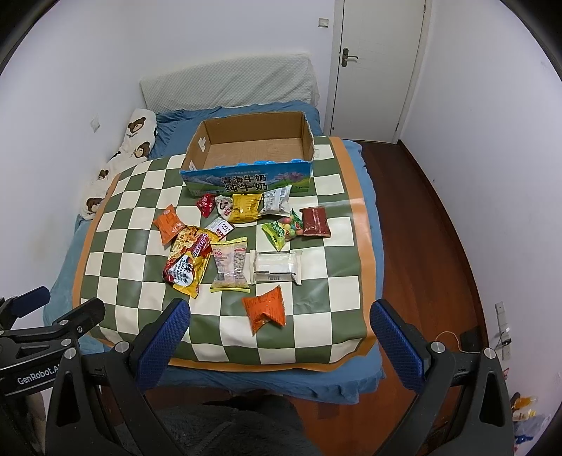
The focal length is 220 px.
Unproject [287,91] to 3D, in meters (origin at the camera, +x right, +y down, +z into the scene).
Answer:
(0.066, -1.236, 1.535)

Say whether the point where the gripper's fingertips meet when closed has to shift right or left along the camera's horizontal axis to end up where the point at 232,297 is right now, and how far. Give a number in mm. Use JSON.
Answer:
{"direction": "left", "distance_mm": 108}

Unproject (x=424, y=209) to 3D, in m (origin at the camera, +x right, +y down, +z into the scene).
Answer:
(1.246, -0.246, 1.571)

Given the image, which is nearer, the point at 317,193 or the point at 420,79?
the point at 317,193

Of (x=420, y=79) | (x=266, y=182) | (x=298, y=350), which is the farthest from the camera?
(x=420, y=79)

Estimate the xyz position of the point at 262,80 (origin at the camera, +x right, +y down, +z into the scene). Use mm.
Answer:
(-141, -1300, 1450)

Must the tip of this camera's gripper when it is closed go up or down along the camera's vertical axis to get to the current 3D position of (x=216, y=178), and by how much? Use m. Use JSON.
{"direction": "up", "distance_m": 0.185}

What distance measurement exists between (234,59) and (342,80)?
37.28 inches

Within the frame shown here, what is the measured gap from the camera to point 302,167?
48.6 centimetres

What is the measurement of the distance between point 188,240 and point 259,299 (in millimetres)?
240

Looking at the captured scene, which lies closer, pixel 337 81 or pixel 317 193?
pixel 317 193

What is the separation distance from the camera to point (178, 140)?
1.34 metres

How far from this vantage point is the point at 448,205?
1435 mm

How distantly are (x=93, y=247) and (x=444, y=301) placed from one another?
75.43 inches

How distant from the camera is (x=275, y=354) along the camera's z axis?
1.403 ft

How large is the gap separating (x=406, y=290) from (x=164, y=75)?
2.52 m

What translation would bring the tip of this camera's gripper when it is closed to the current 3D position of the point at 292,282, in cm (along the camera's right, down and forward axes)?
(2.6, 6.1, 33.4)

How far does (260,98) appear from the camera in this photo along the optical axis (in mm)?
1577

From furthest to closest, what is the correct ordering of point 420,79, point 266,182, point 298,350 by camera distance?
point 420,79 > point 266,182 > point 298,350

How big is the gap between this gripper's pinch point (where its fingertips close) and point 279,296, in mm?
305

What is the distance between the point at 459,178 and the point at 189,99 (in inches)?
92.58

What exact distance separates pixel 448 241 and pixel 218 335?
1.81 meters

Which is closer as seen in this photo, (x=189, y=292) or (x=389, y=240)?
(x=189, y=292)

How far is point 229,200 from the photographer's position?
0.57 meters

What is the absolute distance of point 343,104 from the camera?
5.624 ft

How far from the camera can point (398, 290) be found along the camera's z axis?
1.23m

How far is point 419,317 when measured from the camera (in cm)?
112.1
